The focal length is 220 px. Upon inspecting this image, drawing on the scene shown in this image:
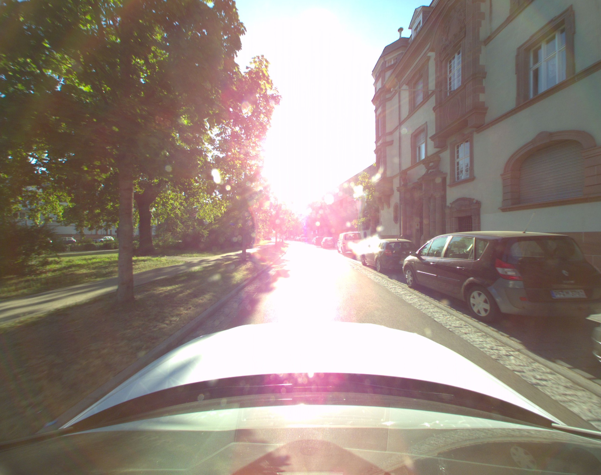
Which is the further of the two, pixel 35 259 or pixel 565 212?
pixel 565 212

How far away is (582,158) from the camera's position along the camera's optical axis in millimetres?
7510

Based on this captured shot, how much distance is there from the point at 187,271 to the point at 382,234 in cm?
1873

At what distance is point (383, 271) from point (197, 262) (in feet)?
31.1

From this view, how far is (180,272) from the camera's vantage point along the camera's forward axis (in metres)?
8.69

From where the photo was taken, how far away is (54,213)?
53.0 feet

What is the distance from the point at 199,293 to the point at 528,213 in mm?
12511

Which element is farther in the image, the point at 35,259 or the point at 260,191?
the point at 260,191

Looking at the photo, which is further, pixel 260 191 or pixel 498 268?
pixel 260 191

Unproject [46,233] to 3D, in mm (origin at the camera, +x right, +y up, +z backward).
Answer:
(-8476, 86, -7374)

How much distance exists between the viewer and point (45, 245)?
22.8ft

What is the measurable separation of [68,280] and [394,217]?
2052 centimetres

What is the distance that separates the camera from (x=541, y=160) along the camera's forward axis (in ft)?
29.6

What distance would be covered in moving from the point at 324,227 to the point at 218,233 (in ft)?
175

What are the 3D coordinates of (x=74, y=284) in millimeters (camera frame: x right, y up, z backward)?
(-6646, -1375, -6484)

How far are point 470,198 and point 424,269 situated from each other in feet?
28.8

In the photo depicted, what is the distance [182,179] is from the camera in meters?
5.07

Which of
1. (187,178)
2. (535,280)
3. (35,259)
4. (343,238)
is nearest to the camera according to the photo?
(535,280)

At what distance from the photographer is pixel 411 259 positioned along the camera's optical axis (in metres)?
6.63

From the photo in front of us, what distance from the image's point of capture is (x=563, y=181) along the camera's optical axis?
8.32m

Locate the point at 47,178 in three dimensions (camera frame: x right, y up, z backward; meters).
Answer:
(-11.35, 2.54, -9.93)

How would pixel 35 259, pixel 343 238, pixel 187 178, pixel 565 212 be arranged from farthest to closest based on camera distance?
pixel 343 238 → pixel 565 212 → pixel 35 259 → pixel 187 178

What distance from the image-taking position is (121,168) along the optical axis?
162 inches
